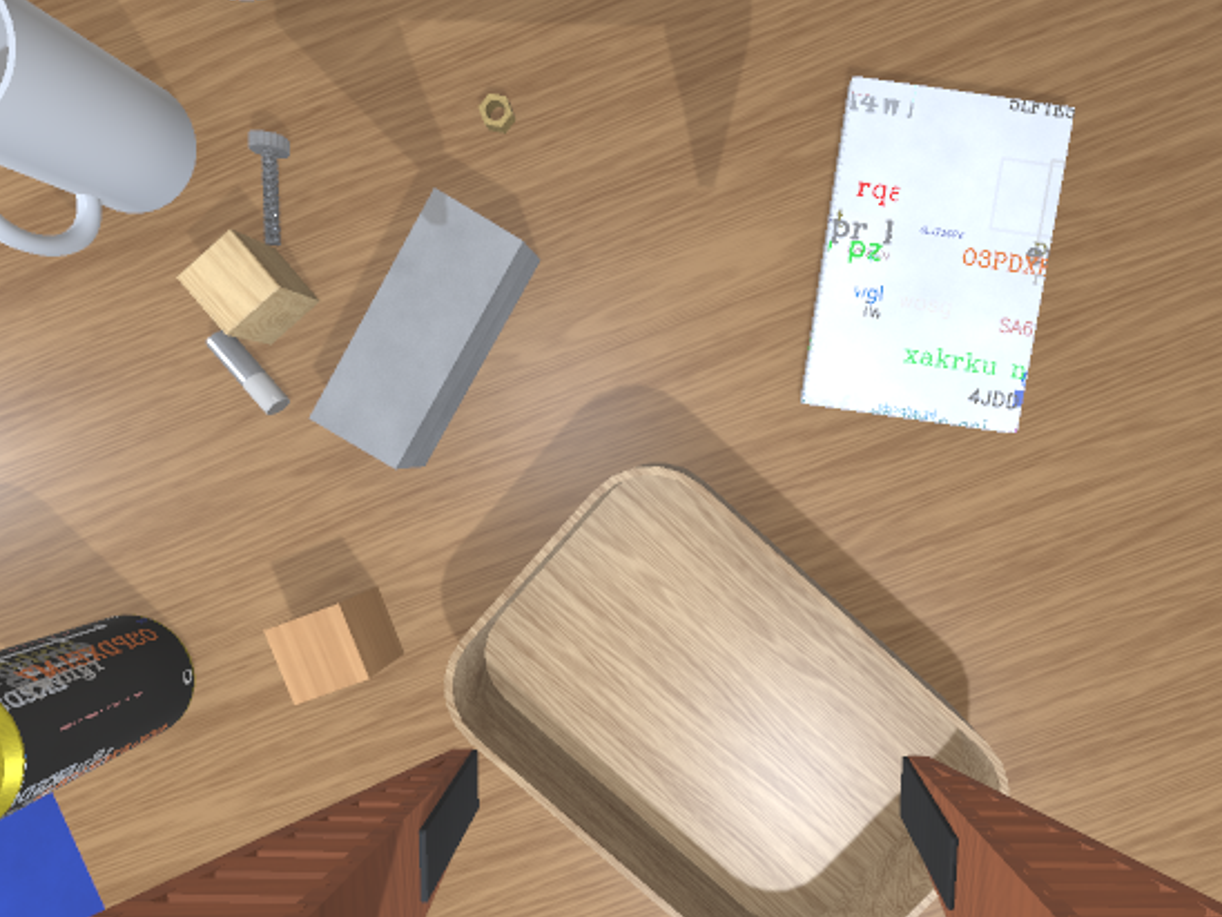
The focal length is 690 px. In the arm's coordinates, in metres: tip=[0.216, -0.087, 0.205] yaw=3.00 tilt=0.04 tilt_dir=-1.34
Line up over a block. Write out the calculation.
Block: pixel (427, 333)
Where the gripper would land: (698, 575)
Gap right in the image ≈ -0.142 m
Gap up in the image ≈ 0.129 m
Image right, in the arm's axes = (cos(yaw), sin(yaw)) = (cos(3.00), sin(3.00)) = (-0.990, 0.141)
Image up, in the arm's axes = (-sin(yaw), cos(yaw)) = (-0.141, -0.990)
Move = gap right * image right + gap up * image up = -0.142 * (-0.990, 0.141) + 0.129 * (-0.141, -0.990) = (0.122, -0.148) m
Target = tip + move = (0.216, -0.087) + (0.122, -0.148) = (0.338, -0.235) m
Distance to move = sqrt(0.122^2 + (-0.148)^2) = 0.192 m
Lined up already (within 0.02 m)? 0.192 >= 0.02, so no
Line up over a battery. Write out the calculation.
Battery: pixel (248, 373)
Where the gripper would land: (698, 575)
Gap right in the image ≈ -0.250 m
Gap up in the image ≈ 0.110 m
Image right, in the arm's axes = (cos(yaw), sin(yaw)) = (cos(3.00), sin(3.00)) = (-0.990, 0.141)
Image up, in the arm's axes = (-sin(yaw), cos(yaw)) = (-0.141, -0.990)
Move = gap right * image right + gap up * image up = -0.250 * (-0.990, 0.141) + 0.110 * (-0.141, -0.990) = (0.232, -0.144) m
Target = tip + move = (0.216, -0.087) + (0.232, -0.144) = (0.448, -0.231) m
Distance to move = sqrt(0.232^2 + (-0.144)^2) = 0.273 m
Lined up already (within 0.02 m)? 0.273 >= 0.02, so no
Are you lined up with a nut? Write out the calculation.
Nut: pixel (491, 105)
Where the gripper would land: (698, 575)
Gap right in the image ≈ -0.117 m
Gap up in the image ≈ 0.257 m
Image right, in the arm's axes = (cos(yaw), sin(yaw)) = (cos(3.00), sin(3.00)) = (-0.990, 0.141)
Image up, in the arm's axes = (-sin(yaw), cos(yaw)) = (-0.141, -0.990)
Move = gap right * image right + gap up * image up = -0.117 * (-0.990, 0.141) + 0.257 * (-0.141, -0.990) = (0.080, -0.271) m
Target = tip + move = (0.216, -0.087) + (0.080, -0.271) = (0.296, -0.358) m
Distance to move = sqrt(0.080^2 + (-0.271)^2) = 0.283 m
Lined up (within 0.02 m)? 0.283 >= 0.02, so no
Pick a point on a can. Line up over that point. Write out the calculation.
Can: pixel (76, 706)
Where the gripper would land: (698, 575)
Gap right in the image ≈ -0.296 m
Gap up in the image ≈ -0.054 m
Image right, in the arm's axes = (cos(yaw), sin(yaw)) = (cos(3.00), sin(3.00)) = (-0.990, 0.141)
Image up, in the arm's axes = (-sin(yaw), cos(yaw)) = (-0.141, -0.990)
Move = gap right * image right + gap up * image up = -0.296 * (-0.990, 0.141) + (-0.054) * (-0.141, -0.990) = (0.301, 0.012) m
Target = tip + move = (0.216, -0.087) + (0.301, 0.012) = (0.517, -0.075) m
Distance to move = sqrt(0.301^2 + 0.012^2) = 0.301 m
Lined up already (within 0.02 m)? 0.301 >= 0.02, so no
